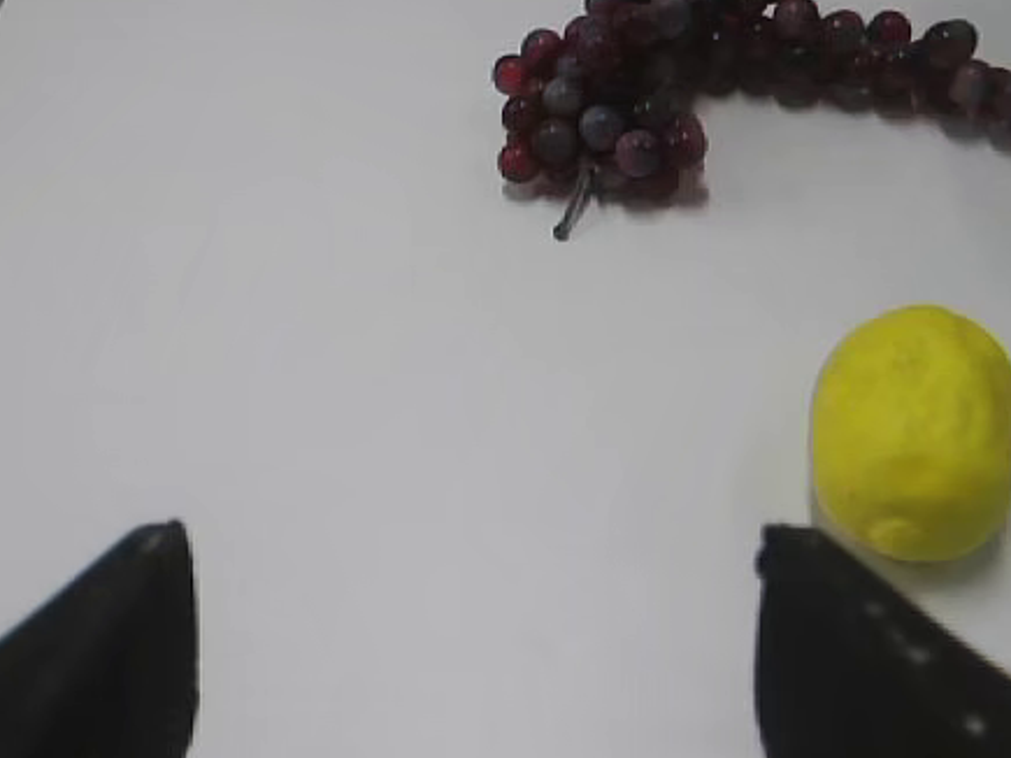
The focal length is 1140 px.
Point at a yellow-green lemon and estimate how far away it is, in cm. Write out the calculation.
Location: (912, 428)
Edge pixels: (916, 305), (916, 568)
Size in the image = 568 - 305 = 263 px
Physical size ≈ 7.3 cm
Distance from the camera = focal length * physical size / size in the image = 1140 * 7.3 / 263 = 31.6 cm
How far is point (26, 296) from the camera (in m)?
0.426
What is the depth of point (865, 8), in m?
0.495
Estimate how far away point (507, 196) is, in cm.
44.0
